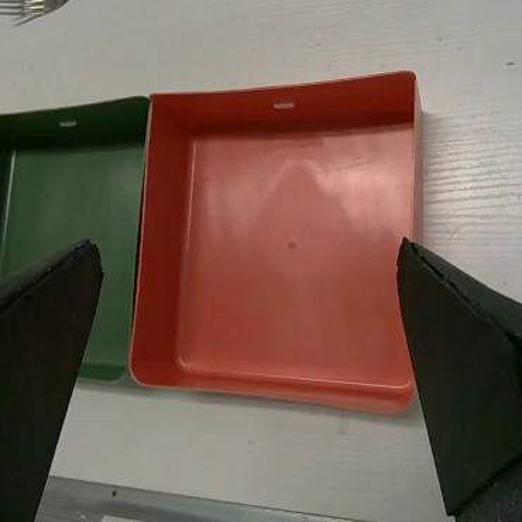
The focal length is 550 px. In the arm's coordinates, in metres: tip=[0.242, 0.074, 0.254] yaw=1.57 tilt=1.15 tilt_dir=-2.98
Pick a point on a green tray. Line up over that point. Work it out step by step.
Green tray: pixel (47, 179)
Where the gripper would land: (385, 294)
Error right in the image ≈ -0.291 m
Error up in the image ≈ 0.102 m
Image right, in the arm's axes = (cos(yaw), sin(yaw)) = (cos(1.57), sin(1.57)) = (0.001, 1.000)
Image up, in the arm's axes = (-sin(yaw), cos(yaw)) = (-1.000, 0.001)
Move = error right × image right + error up × image up = -0.291 × (0.001, 1.000) + 0.102 × (-1.000, 0.001) = (-0.102, -0.291) m
Goal = tip + move = (0.242, 0.074) + (-0.102, -0.291) = (0.140, -0.217) m
Length of the move = √((-0.102)² + (-0.291)²) = 0.308 m
Lined up already (within 0.02 m)? 0.308 ≥ 0.02, so no
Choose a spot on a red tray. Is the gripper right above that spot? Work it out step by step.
Red tray: pixel (278, 205)
Where the gripper would land: (385, 294)
Error right in the image ≈ -0.075 m
Error up in the image ≈ 0.066 m
Image right, in the arm's axes = (cos(yaw), sin(yaw)) = (cos(1.57), sin(1.57)) = (0.001, 1.000)
Image up, in the arm's axes = (-sin(yaw), cos(yaw)) = (-1.000, 0.001)
Move = error right × image right + error up × image up = -0.075 × (0.001, 1.000) + 0.066 × (-1.000, 0.001) = (-0.066, -0.075) m
Goal = tip + move = (0.242, 0.074) + (-0.066, -0.075) = (0.176, -0.001) m
Length of the move = √((-0.066)² + (-0.075)²) = 0.100 m
Lined up (within 0.02 m)? 0.100 ≥ 0.02, so no
